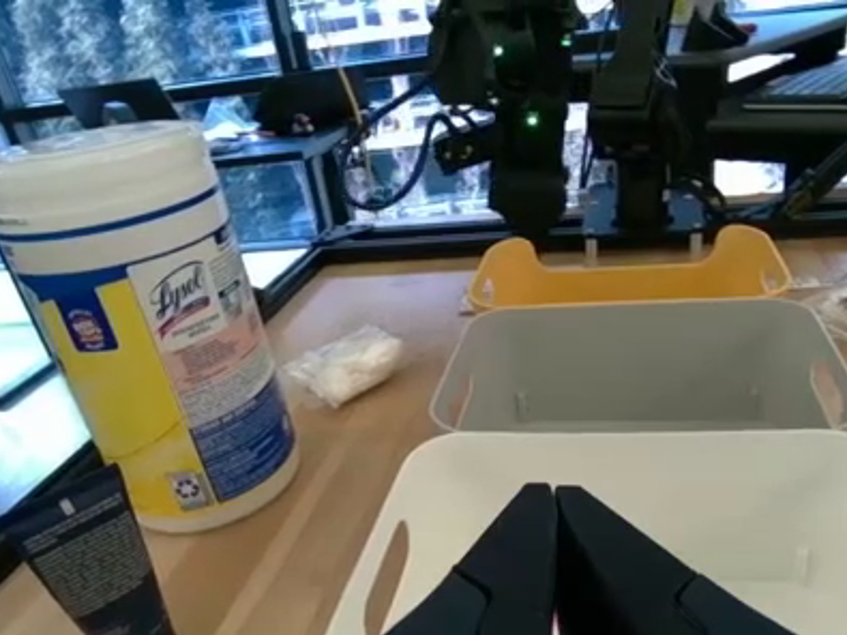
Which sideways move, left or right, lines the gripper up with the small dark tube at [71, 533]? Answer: Left
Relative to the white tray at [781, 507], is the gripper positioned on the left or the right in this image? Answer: Left
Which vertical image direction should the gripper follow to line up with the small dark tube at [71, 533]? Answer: Down
